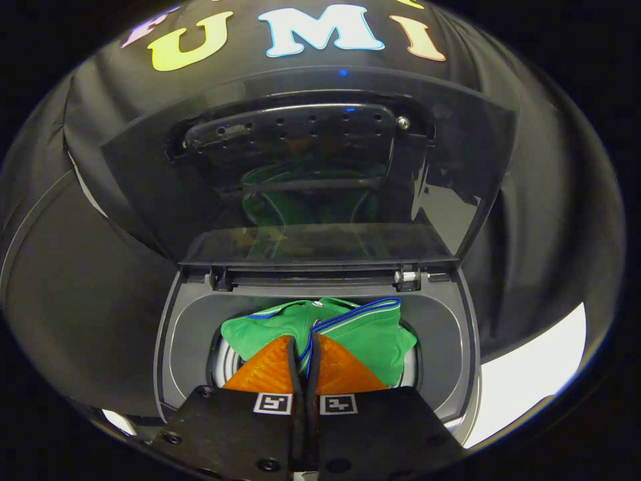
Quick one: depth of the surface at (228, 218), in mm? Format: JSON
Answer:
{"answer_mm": 197}
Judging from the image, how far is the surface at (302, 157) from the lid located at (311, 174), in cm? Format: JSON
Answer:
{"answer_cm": 1.7}
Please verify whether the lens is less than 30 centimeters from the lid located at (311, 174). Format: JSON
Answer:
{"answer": true}
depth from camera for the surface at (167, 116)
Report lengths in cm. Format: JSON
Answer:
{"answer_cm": 11.2}
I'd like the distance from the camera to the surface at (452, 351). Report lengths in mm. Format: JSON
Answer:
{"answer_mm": 174}
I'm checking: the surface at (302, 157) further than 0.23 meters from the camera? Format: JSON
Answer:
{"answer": false}
